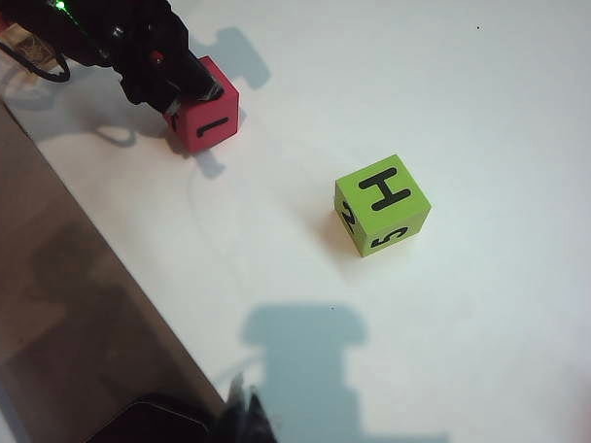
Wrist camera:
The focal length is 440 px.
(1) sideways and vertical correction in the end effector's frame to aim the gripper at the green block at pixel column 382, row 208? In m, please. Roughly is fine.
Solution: 0.07 m to the right, 0.07 m down
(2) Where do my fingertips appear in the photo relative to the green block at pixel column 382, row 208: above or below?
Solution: Below
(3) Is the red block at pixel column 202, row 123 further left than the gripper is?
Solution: Yes
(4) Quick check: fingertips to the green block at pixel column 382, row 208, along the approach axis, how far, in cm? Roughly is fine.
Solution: ~22 cm
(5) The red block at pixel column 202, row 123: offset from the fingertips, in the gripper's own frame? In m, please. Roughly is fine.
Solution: 0.07 m to the left, 0.04 m down, 0.30 m forward
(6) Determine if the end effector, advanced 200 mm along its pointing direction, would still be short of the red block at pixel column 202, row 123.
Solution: Yes
